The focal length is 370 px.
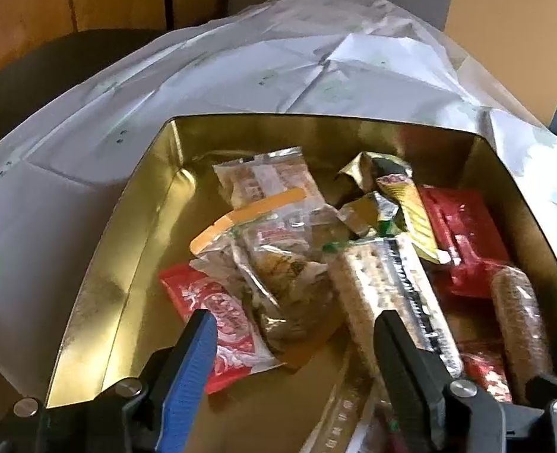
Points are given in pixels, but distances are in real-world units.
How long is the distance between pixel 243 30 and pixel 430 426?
0.667m

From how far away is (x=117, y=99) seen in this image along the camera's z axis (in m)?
0.409

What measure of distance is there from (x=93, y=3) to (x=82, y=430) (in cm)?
104.4

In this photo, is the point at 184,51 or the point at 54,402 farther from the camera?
the point at 184,51

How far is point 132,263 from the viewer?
235 millimetres

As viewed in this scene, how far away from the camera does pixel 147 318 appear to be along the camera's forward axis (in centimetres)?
21.5

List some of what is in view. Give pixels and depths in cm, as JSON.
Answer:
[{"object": "cracker pack", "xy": [386, 292], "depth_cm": 18.0}]

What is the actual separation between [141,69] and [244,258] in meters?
0.397

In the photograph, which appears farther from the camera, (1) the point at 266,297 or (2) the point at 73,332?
(1) the point at 266,297

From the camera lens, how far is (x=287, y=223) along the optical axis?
0.751 feet

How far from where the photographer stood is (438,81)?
56.4cm

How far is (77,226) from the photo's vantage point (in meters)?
0.272

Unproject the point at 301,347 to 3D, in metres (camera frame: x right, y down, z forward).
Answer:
(0.013, 0.070, 0.203)

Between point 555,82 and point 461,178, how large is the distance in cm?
79.8

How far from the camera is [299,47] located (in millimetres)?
495

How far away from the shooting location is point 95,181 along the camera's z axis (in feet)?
1.012

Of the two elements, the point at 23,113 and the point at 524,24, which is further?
the point at 524,24

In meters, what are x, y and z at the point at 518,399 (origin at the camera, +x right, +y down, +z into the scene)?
(0.133, 0.099, 0.155)
